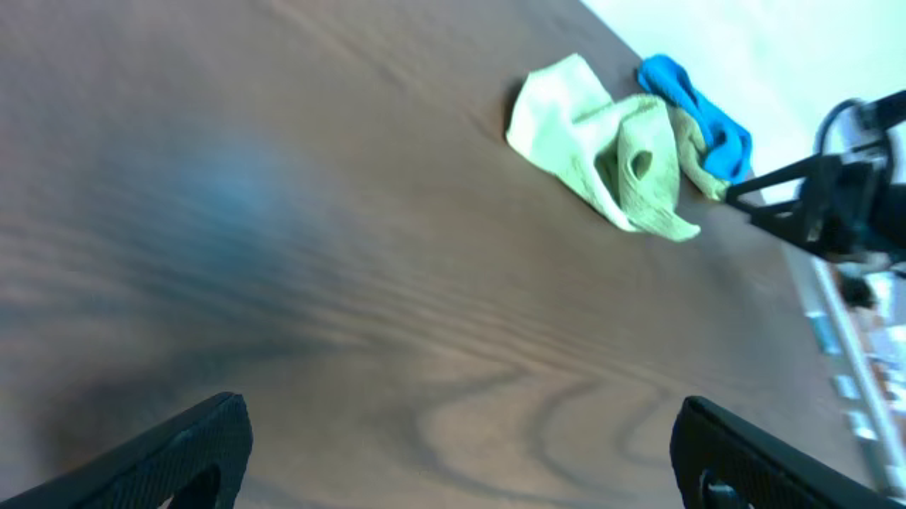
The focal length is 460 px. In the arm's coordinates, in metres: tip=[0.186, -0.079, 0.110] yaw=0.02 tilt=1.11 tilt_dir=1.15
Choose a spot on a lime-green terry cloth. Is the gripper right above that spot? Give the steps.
Lime-green terry cloth: pixel (596, 140)
Going straight down, the gripper lands at: (246, 454)
Error right in the image ~ 0.245 m
Error up in the image ~ 0.280 m
Image right, in the arm's axes = (cos(yaw), sin(yaw)) = (cos(0.02), sin(0.02)) = (1.000, 0.020)
Image up, in the arm's axes = (-sin(yaw), cos(yaw)) = (-0.020, 1.000)
Move = error right * image right + error up * image up = 0.245 * (1.000, 0.020) + 0.280 * (-0.020, 1.000) = (0.239, 0.285) m
Goal = tip + move = (0.186, -0.079) + (0.239, 0.285) = (0.425, 0.206) m
Distance to move = sqrt(0.239**2 + 0.285**2) = 0.372 m
Lined up (within 0.02 m)? 0.372 >= 0.02, so no
